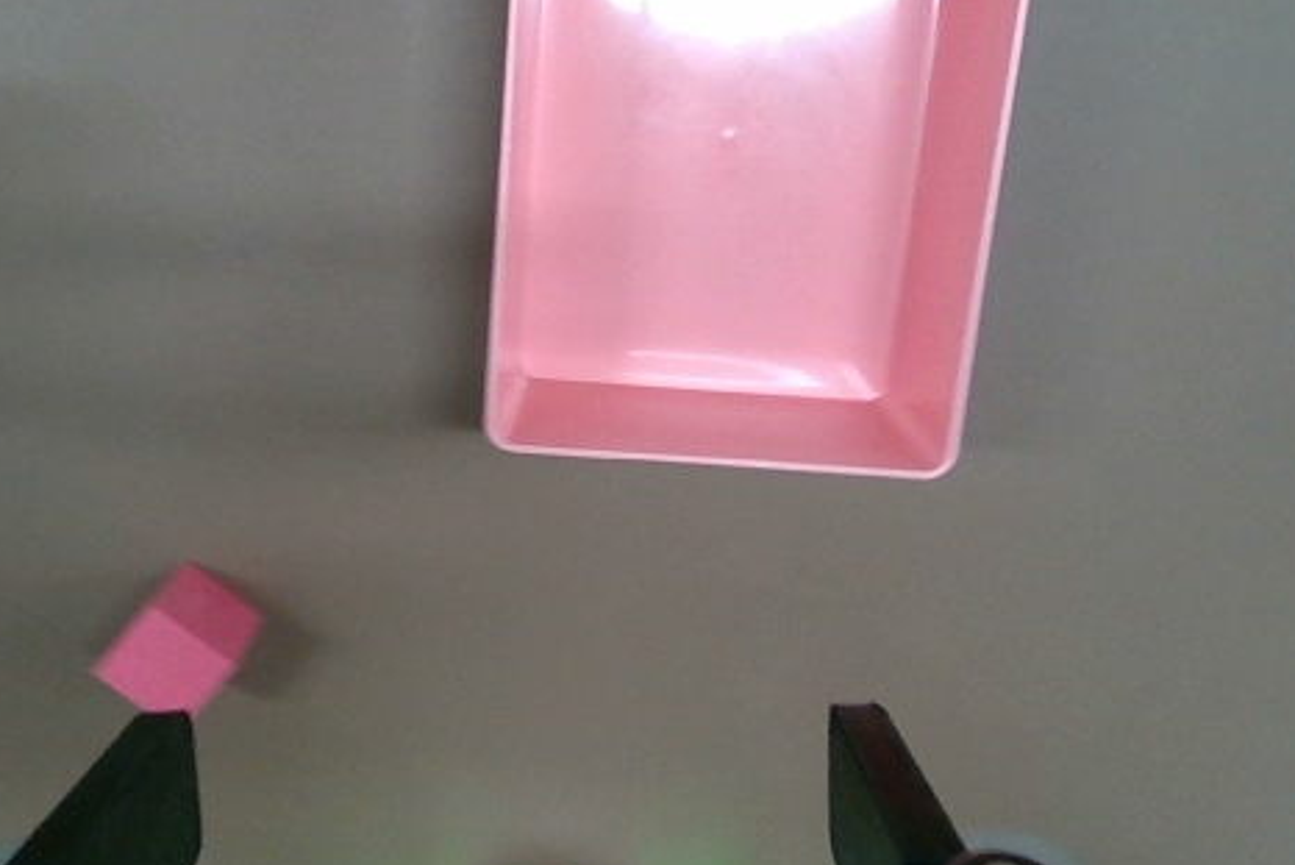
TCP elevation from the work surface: 47.2cm.
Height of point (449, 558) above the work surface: 0.0cm.
